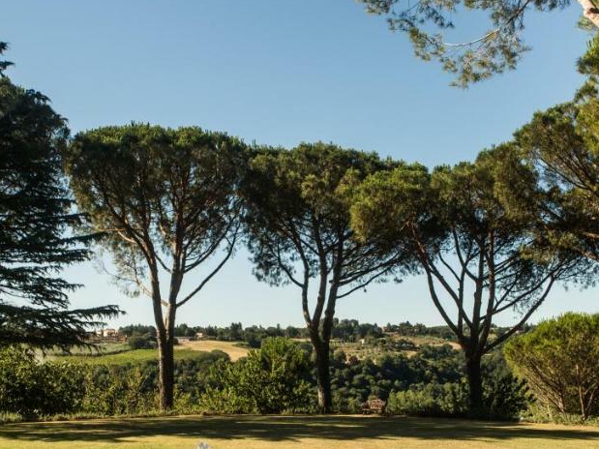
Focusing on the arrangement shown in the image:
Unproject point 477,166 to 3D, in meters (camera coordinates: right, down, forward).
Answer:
(4.94, -1.56, 19.50)

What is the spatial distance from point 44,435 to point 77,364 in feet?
37.7

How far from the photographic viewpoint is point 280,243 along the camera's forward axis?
71.3 feet

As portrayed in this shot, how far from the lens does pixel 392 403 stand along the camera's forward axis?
75.7 feet

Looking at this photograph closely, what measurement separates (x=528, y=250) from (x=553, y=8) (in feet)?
31.2

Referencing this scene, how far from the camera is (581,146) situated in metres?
17.9

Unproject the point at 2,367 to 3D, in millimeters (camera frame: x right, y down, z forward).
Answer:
(-8481, 4094, 19593)

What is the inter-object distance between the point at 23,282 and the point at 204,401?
23.8 feet

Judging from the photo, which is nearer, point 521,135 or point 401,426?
point 401,426

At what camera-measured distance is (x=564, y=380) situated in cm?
2144

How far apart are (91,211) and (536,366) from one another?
14.5 metres

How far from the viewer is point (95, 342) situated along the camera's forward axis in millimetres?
17517

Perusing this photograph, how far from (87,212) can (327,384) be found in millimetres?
8587

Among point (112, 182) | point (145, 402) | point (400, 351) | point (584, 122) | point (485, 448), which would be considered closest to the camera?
point (485, 448)

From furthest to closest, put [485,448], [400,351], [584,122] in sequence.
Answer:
[400,351]
[584,122]
[485,448]

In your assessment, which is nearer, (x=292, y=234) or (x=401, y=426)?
(x=401, y=426)

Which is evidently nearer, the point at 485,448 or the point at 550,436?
the point at 485,448

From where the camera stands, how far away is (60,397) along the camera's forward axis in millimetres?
20005

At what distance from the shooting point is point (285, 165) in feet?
68.6

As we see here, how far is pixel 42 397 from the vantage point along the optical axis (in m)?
19.7

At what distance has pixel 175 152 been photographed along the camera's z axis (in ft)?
63.9

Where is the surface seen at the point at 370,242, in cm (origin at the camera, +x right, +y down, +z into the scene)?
(211, 57, 2076)

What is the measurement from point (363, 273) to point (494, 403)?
5442 millimetres
